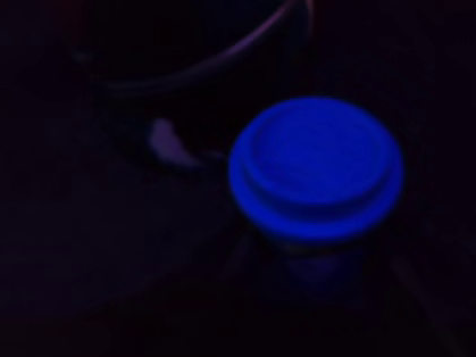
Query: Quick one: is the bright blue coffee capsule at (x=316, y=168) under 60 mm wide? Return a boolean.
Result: true
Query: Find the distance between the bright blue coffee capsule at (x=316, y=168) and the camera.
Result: 0.104 m
